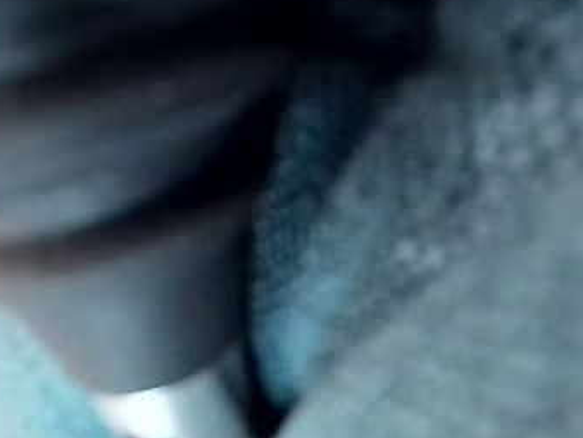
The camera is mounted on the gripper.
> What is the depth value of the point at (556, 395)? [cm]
The point at (556, 395) sits 5.1 centimeters from the camera.
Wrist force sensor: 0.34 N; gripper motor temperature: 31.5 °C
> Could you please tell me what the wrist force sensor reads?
The wrist force sensor reads 0.34 N.
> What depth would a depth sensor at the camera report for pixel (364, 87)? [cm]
Pixel (364, 87) is at a depth of 9.3 centimeters.
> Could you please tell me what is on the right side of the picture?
It is a grey-teal, textured surface that looks like fabric.
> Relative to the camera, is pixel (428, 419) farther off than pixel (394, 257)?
Nope
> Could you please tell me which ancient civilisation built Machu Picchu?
Machu Picchu was built by the Inca.
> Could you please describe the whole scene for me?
This is a very blurry close-up with a bluish tint. Dark, smooth, rounded shapes fill the left side, with a pale shiny piece below them, while a grey-teal, textured surface that looks like fabric covers much of the right. A deep shadow runs between the two sides.
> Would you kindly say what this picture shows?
It shows a blurry close-up of a dark, smooth, rounded object beside a soft-looking, grey-teal textured surface.
